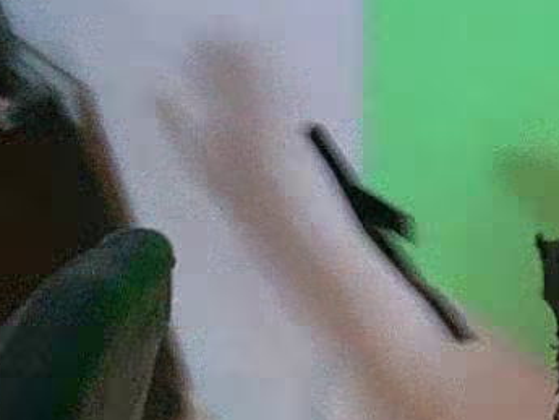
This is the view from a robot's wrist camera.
> Say which is more distant from the camera: the surface at x=110, y=221 or the surface at x=457, y=295.
the surface at x=110, y=221
> How far from the camera would you say the surface at x=175, y=115 is (mm)? Roughly is fine.
429 millimeters
> How far does the camera sit from the surface at x=55, y=78 (mm)? Roughly is fine.
581 millimeters
> Which is the closer of the two, the surface at x=443, y=292 or the surface at x=36, y=406?
the surface at x=36, y=406
> Measure how far the surface at x=110, y=221 and the surface at x=175, y=115 are from each other. [mm] Roughly is fine.
242 millimeters
> the camera and the surface at x=114, y=289 less than 100 millimeters apart? Yes or no?
yes
